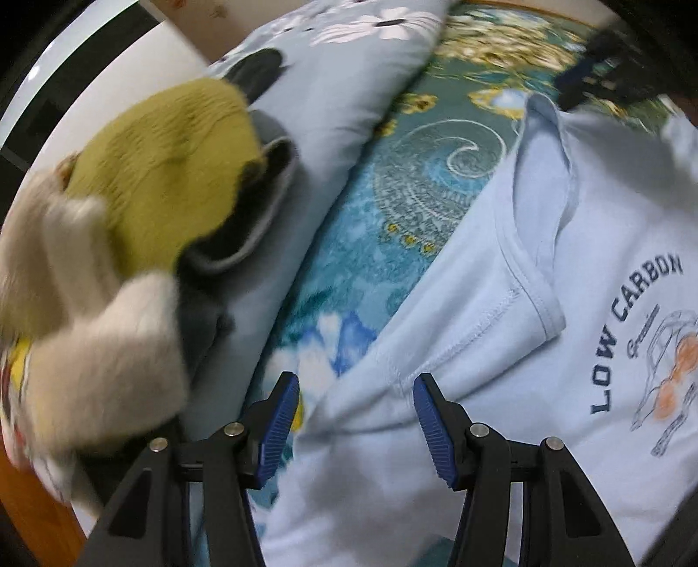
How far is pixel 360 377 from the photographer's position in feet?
0.407

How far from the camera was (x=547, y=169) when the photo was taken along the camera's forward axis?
12.6 cm

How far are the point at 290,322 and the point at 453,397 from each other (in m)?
0.115

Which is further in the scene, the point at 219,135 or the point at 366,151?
the point at 366,151

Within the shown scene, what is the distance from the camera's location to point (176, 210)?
0.126 metres

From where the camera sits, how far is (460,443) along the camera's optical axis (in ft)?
0.226

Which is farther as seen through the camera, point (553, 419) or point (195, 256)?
point (195, 256)

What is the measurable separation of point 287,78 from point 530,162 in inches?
11.42

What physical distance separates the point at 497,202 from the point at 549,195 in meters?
0.044

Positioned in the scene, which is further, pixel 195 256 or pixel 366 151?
pixel 366 151

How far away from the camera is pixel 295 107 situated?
0.640ft

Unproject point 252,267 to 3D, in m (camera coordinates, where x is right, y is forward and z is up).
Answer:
(-0.065, 0.164, 0.024)

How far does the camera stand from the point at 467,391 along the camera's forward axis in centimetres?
11.6

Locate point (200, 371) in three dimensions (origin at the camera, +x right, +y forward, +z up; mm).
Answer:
(-100, 152, -44)

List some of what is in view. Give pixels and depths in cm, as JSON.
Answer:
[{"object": "pale blue T-shirt", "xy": [545, 305], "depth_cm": 10.0}]

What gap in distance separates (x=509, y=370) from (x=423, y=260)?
0.268 feet

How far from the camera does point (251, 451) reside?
6.7 cm

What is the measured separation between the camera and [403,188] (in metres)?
0.179
